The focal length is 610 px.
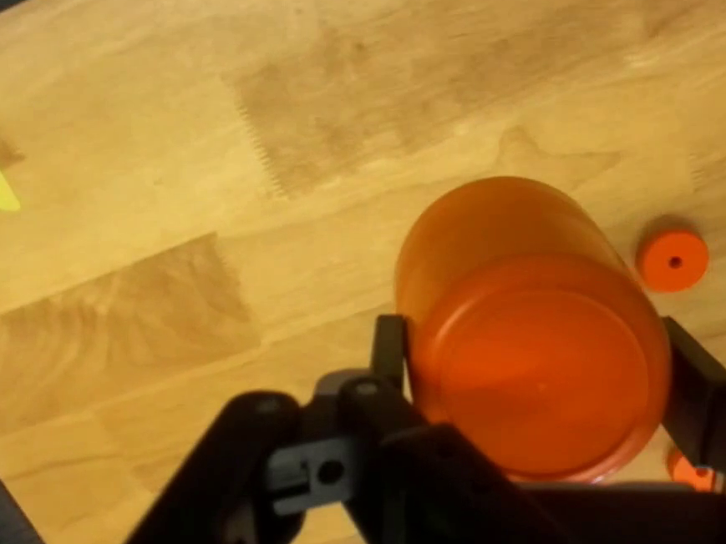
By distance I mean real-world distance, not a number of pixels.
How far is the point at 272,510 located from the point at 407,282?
0.073 metres

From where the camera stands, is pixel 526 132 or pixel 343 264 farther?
pixel 343 264

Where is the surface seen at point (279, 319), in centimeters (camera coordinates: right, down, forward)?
(-5.1, 3.0, 38.2)

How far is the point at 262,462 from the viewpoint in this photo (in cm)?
10.1

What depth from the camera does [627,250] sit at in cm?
34.0

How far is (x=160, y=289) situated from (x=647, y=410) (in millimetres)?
317

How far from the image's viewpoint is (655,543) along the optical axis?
0.081 m

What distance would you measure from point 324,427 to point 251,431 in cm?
1.5

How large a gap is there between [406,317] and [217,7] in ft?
0.804

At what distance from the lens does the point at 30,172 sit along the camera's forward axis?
372mm

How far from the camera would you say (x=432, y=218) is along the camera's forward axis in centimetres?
19.0

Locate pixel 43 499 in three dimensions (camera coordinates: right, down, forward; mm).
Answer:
(-225, 161, 451)

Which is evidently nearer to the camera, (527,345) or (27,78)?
(527,345)

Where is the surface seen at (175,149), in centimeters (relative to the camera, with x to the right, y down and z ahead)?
(-10.6, -6.9, 35.6)

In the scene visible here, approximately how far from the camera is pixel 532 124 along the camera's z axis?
0.325 metres

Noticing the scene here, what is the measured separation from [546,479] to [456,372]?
33mm

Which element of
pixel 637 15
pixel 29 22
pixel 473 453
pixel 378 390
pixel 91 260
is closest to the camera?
pixel 473 453

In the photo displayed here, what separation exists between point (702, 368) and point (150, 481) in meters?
0.398

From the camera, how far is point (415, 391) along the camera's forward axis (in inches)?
5.48

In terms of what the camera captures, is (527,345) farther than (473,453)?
Yes

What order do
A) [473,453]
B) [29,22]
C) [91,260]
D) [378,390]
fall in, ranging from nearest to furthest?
[473,453], [378,390], [29,22], [91,260]

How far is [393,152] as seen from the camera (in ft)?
1.115

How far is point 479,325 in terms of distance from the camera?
0.129m
